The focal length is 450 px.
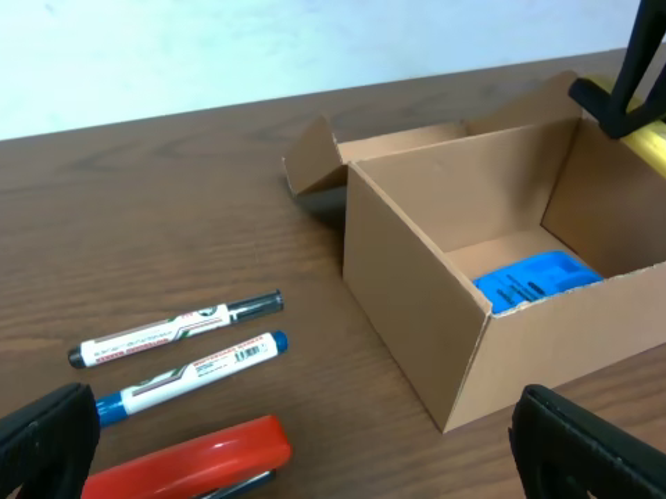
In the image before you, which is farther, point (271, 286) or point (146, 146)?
point (146, 146)

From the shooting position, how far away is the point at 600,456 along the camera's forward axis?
71mm

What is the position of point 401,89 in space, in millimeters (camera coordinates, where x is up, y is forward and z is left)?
(226, 643, -95)

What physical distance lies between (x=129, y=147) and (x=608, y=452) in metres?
0.526

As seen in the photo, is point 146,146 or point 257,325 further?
point 146,146

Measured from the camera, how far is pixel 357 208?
0.283m

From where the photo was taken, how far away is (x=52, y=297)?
317 mm

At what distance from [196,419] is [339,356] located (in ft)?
0.309

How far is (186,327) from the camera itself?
0.287m

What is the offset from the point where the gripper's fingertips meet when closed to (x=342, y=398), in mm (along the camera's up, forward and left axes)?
(-54, 171, -13)

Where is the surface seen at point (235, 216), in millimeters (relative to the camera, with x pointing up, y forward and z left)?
(29, 400, 88)

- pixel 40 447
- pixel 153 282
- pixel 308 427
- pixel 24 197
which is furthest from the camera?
pixel 24 197

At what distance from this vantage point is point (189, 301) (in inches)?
12.60

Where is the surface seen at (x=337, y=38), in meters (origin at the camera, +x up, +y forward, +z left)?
(0.278, 0.592, -0.005)

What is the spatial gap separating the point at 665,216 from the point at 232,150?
1.276 feet

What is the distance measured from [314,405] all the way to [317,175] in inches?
6.36

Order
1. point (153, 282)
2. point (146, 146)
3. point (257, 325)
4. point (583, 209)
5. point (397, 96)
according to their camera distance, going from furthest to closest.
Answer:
1. point (397, 96)
2. point (146, 146)
3. point (583, 209)
4. point (153, 282)
5. point (257, 325)

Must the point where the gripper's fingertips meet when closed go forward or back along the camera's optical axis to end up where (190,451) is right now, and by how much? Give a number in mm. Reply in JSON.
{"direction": "forward", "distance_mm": 109}

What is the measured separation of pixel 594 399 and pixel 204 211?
32.6cm

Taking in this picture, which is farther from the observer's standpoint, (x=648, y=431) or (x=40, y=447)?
(x=648, y=431)

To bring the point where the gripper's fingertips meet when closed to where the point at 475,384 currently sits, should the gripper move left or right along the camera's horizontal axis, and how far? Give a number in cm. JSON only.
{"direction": "right", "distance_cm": 7.7}

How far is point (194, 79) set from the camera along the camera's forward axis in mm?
551

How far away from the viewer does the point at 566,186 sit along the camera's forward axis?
36.8 cm

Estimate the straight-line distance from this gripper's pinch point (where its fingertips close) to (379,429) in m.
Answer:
0.174

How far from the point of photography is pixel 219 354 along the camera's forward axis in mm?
270

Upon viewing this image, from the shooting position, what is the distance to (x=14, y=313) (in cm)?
30.4

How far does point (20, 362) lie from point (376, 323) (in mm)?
233
